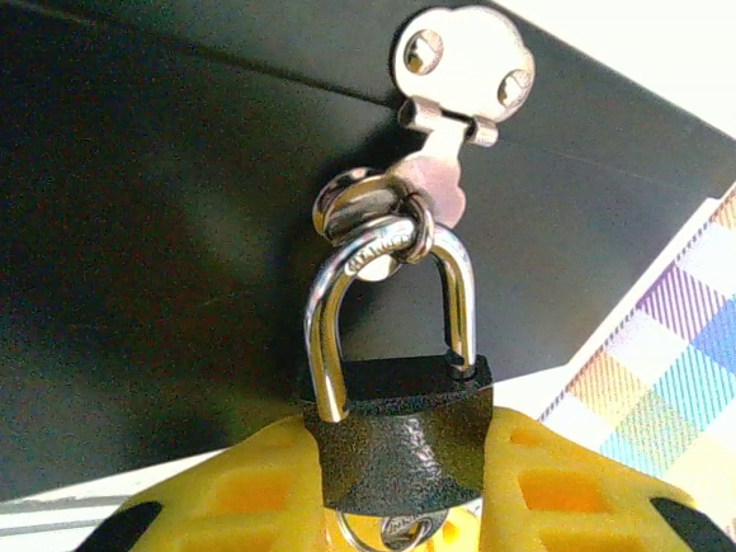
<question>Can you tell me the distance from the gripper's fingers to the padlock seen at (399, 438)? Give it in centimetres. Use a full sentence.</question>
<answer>The distance from the fingertips to the padlock seen at (399, 438) is 2.3cm.</answer>
